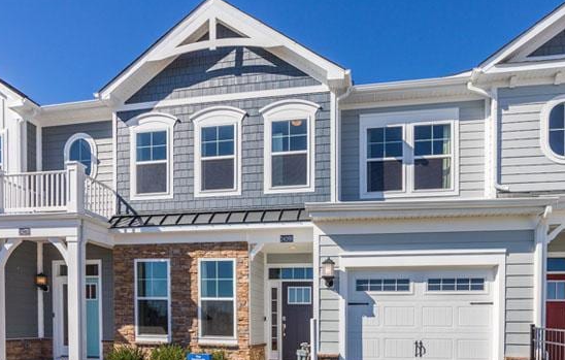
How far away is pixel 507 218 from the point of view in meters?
7.46

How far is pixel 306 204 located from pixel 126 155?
526 cm

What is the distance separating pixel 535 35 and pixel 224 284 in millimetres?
8448

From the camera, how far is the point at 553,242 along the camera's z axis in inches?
357

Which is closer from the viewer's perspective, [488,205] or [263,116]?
[488,205]

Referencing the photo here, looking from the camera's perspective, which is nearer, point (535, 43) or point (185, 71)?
point (535, 43)

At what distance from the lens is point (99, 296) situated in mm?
11249

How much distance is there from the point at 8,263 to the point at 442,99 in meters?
10.9

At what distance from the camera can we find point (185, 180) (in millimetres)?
10616

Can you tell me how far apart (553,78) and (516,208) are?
340 cm

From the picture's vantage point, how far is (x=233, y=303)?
9758mm

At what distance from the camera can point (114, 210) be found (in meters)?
11.0

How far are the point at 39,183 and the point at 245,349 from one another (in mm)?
6030

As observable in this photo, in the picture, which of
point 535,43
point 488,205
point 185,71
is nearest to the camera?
point 488,205

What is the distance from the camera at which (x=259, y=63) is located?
34.1 ft

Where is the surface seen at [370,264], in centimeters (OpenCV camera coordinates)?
(160, 153, 790)

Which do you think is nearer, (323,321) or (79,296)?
(323,321)

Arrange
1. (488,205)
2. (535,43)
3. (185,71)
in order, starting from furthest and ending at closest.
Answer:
(185,71), (535,43), (488,205)

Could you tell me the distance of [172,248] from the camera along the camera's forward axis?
33.7 ft

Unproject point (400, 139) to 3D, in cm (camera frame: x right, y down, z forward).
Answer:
(267, -91, 991)

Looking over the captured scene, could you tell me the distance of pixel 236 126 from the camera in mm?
10397

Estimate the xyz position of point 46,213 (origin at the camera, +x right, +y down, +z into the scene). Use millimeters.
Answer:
(-5060, 723, 9968)

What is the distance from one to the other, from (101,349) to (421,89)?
962cm
